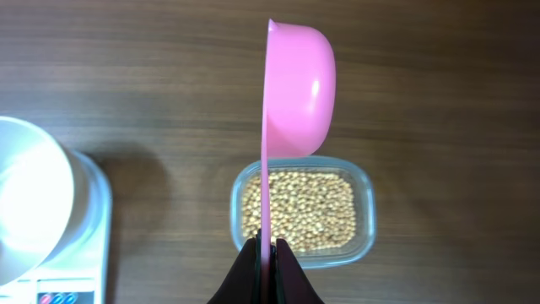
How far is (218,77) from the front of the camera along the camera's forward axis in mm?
405

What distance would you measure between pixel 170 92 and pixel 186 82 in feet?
0.087

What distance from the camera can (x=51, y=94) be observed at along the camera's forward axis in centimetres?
38.6

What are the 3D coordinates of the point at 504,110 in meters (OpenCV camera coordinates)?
(0.372, -0.065, 0.424)

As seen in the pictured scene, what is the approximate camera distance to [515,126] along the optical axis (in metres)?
0.419

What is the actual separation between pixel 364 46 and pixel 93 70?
16.19 inches

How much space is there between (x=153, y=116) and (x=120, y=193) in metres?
0.114

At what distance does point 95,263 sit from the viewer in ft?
1.076

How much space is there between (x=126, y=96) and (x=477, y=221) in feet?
1.751

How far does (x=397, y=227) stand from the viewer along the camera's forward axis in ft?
1.242

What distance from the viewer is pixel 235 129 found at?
0.392m

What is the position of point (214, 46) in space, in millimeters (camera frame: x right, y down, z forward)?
(-80, -159, 415)

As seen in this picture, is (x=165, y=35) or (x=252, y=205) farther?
(x=165, y=35)

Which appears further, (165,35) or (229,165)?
(165,35)

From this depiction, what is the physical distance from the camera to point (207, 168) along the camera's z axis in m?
0.379

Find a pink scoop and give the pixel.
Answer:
(297, 89)

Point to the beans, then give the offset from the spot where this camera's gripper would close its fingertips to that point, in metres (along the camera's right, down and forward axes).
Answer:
(300, 207), offset (0.040, 0.031, 0.230)

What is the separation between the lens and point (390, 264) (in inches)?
14.51

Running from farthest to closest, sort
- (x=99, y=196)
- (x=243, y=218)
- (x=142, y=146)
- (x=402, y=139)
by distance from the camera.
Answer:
1. (x=402, y=139)
2. (x=142, y=146)
3. (x=99, y=196)
4. (x=243, y=218)
